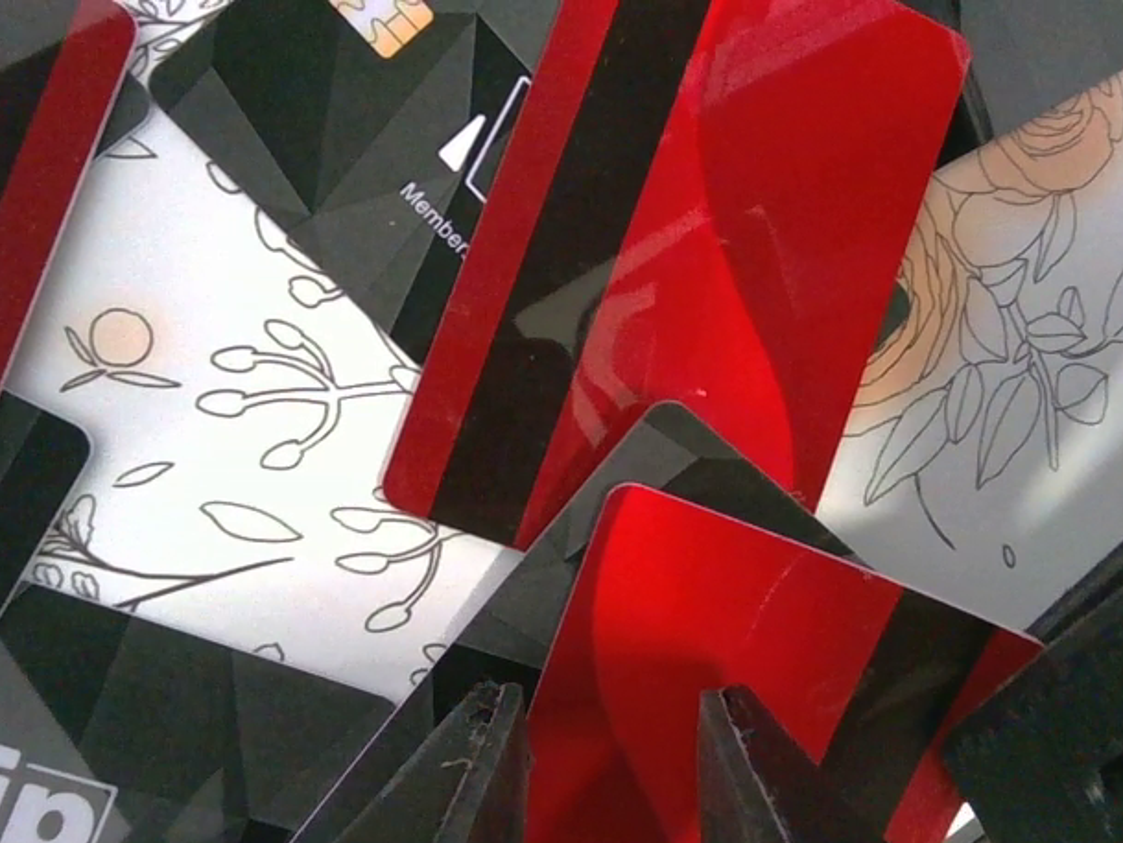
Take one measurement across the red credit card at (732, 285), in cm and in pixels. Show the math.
Actual size ≈ 5.4 cm
Endpoints: (493, 198), (874, 337)
Apparent size = sqrt((874 - 493)^2 + (337 - 198)^2) = 406 px
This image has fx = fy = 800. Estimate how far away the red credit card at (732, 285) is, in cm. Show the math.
Distance from the camera = focal length * actual size / apparent size = 800 * 5.4 / 406 = 10.6 cm
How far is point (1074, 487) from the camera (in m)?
0.12
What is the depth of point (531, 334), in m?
0.10
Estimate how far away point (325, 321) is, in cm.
9.5
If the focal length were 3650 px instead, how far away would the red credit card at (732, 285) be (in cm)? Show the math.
Distance from the camera = focal length * actual size / apparent size = 3650 * 5.4 / 406 = 48.5 cm
